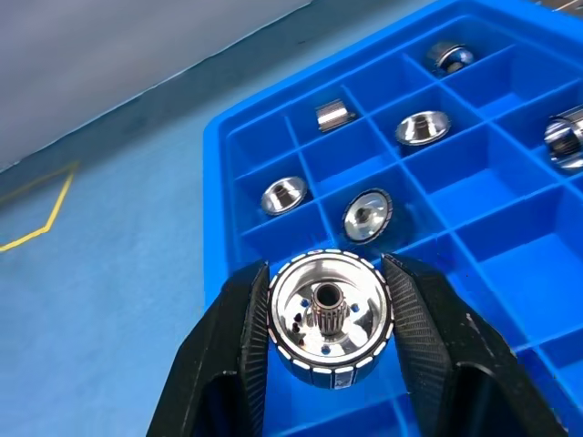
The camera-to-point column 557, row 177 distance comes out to 15.4cm.
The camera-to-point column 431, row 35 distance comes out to 23.3cm.
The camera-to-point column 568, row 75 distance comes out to 17.5cm.
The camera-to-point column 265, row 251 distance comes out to 21.7cm.
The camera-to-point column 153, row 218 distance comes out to 33.2cm.
